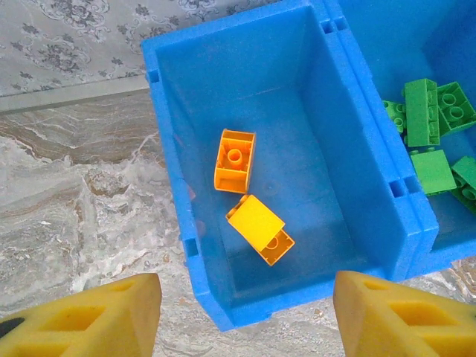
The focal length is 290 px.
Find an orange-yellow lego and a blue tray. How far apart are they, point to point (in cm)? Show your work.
Orange-yellow lego: at (233, 165), depth ≈ 27.8 cm
Blue tray: at (268, 71), depth ≈ 29.8 cm
Gap across the image ≈ 10.4 cm
Depth gap = 29.8 - 27.8 = 2.0 cm
Distance = √(gap across the image² + depth gap²) = √(10.4² + 2.0²) = 10.6 cm
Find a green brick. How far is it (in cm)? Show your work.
Location: (420, 92)
Edge pixels: (420, 80), (423, 145)
Size in pixels = √((423 - 420)² + (145 - 80)²) = 65 px
Real size ≈ 6.3 cm
Depth = focal length × real size / size in pixels = 290 × 6.3 / 65 = 28.1 cm
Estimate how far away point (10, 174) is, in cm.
34.1
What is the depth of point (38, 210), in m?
0.328
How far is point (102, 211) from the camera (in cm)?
32.1
